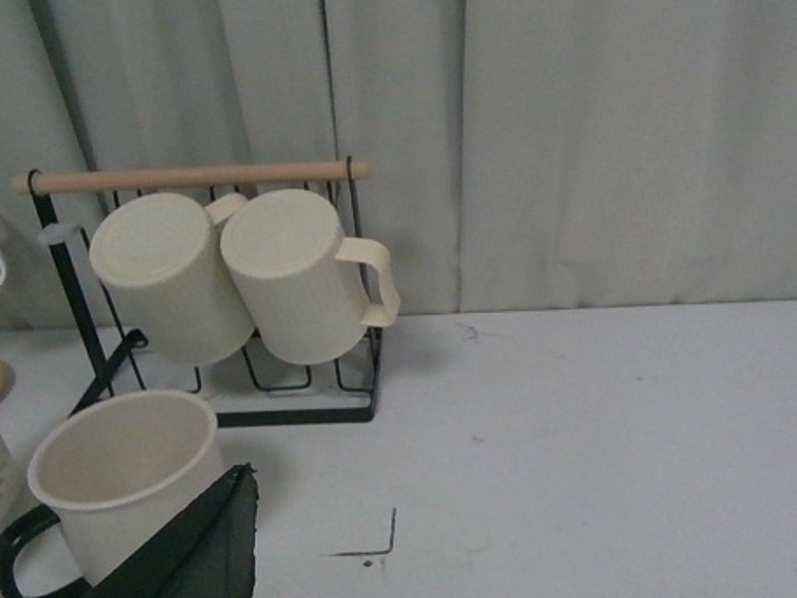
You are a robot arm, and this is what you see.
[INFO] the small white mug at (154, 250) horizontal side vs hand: left
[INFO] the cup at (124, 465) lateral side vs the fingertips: left
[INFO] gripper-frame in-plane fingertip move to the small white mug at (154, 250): left 19.4 cm, down 11.0 cm
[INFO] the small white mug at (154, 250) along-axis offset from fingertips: 30.9 cm
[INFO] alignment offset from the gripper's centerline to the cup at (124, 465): left 20.8 cm, down 21.8 cm
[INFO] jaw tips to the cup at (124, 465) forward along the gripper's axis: 23.7 cm
